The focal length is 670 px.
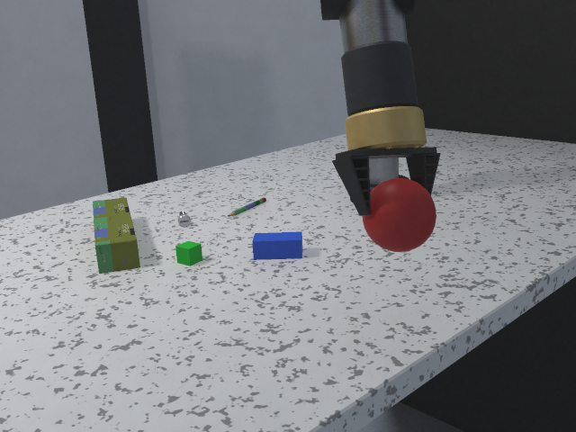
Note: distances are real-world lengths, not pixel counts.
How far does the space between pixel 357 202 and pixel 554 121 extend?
3.404ft

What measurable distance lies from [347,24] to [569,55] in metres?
0.98

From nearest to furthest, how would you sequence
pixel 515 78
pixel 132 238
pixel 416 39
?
pixel 132 238 → pixel 515 78 → pixel 416 39

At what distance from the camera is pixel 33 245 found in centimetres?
97.4

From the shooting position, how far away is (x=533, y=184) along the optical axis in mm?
1148

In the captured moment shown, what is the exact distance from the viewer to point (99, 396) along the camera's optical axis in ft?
1.89

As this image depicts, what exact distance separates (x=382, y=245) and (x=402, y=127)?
0.10 meters

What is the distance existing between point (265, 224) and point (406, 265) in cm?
26.2

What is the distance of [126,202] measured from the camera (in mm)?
1023

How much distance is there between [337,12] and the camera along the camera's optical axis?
1.990 ft

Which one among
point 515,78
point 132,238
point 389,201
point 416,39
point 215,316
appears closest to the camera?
point 389,201

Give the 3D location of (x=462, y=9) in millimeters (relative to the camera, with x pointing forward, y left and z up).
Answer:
(1555, -405, 481)

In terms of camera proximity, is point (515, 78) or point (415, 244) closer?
point (415, 244)

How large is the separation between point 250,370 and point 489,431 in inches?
54.97

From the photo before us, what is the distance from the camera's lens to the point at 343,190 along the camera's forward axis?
1.18 meters

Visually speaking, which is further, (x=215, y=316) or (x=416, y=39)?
(x=416, y=39)

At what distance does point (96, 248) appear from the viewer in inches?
33.15

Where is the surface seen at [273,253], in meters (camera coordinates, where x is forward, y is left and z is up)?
(0.867, 0.019, -0.048)

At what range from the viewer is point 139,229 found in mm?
1018

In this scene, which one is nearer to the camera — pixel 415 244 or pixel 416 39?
pixel 415 244

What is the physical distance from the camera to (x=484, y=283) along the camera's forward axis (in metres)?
0.76

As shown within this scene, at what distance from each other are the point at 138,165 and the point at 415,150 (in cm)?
165.0

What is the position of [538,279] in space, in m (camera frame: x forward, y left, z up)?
(0.767, -0.288, -0.073)
